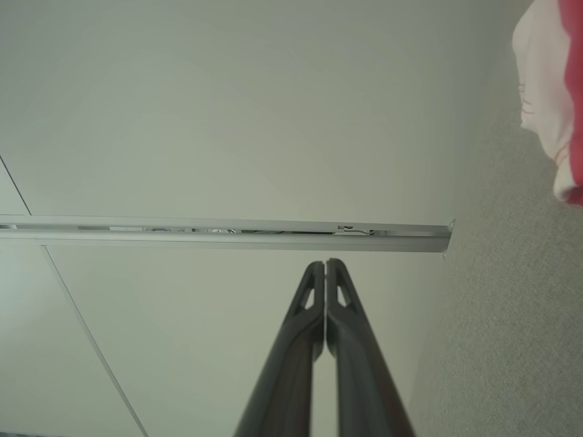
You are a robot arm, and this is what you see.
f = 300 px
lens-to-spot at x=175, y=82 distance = 613 mm.
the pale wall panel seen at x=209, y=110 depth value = 627 mm.
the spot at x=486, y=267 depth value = 272 mm.
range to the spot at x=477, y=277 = 291 mm.
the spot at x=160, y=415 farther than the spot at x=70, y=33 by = 576 mm.
